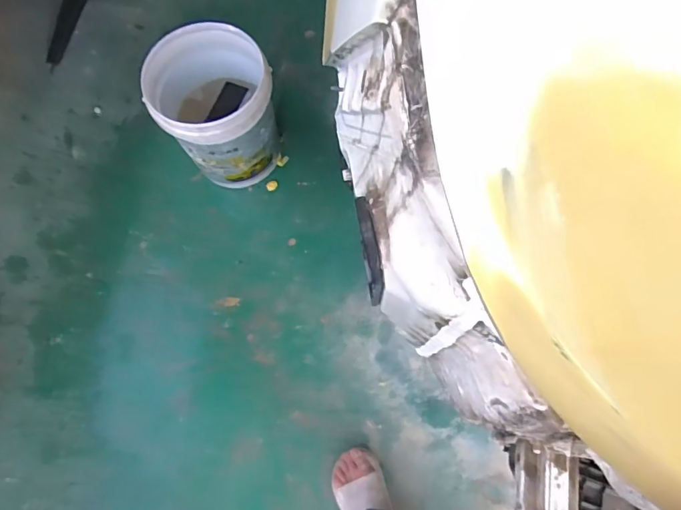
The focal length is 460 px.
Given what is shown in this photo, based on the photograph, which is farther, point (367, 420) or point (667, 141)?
point (367, 420)

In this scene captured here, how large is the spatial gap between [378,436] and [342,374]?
171 mm

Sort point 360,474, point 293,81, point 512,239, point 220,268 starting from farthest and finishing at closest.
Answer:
point 293,81, point 220,268, point 360,474, point 512,239

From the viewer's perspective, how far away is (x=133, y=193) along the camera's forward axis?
135.9 cm

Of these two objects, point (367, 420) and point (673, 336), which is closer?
point (673, 336)

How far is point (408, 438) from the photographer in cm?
110.9

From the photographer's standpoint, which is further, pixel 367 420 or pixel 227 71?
pixel 227 71

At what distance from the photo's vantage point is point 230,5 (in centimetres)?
171.3

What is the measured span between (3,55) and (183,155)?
0.704 m

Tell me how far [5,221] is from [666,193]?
1.725m

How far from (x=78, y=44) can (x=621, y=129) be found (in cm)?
164.6

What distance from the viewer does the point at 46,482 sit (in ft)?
3.666

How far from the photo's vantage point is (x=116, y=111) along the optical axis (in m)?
1.503

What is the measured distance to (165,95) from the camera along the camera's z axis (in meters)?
1.148

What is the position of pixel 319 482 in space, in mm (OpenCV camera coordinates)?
(-50, 545, 1098)

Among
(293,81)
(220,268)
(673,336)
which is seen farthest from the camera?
(293,81)

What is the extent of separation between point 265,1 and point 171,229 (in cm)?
101.5

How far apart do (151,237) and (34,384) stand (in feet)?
1.585

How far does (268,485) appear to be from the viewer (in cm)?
110.1

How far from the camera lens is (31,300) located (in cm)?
128.5

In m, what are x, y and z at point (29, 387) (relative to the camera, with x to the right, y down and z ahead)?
(-0.810, 0.345, 1.194)

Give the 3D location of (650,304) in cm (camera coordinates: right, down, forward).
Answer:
(12.8, 2.1, 19.0)

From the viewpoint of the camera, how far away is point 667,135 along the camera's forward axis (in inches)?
7.78
